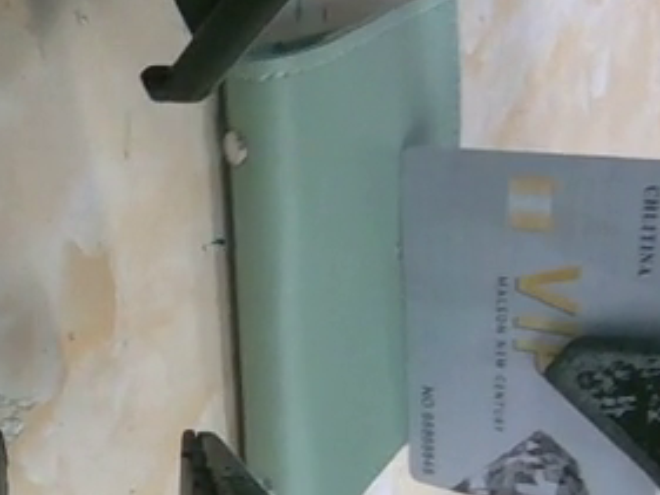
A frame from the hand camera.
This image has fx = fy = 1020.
Let me know whether pixel (590, 357) is farther from the camera than 400 mm.
No
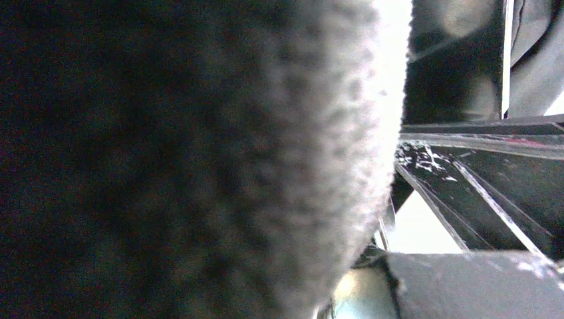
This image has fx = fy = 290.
Let me know whether pixel (418, 150) is farther from the camera than 300 mm.
No
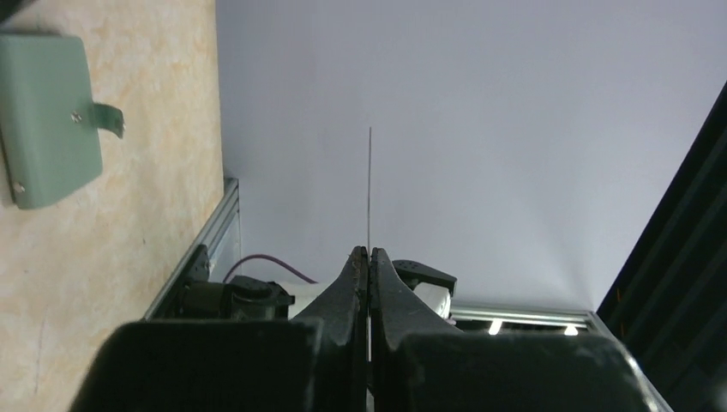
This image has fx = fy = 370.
Let me know whether pixel (327, 39) is farther from the camera than 500 mm.
Yes
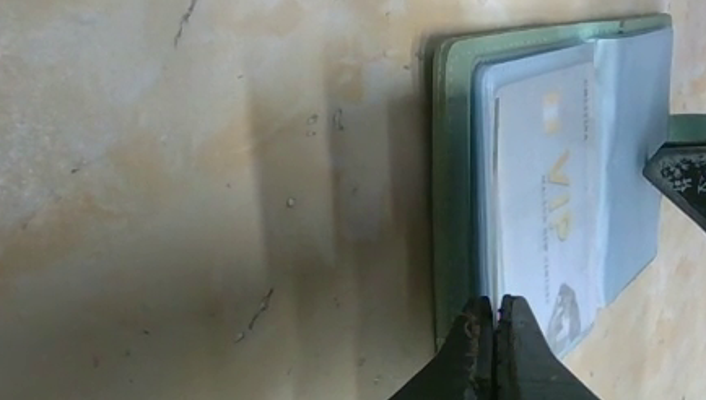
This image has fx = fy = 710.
Let me know whether pixel (129, 368) is farther from the camera than 60 mm.
Yes
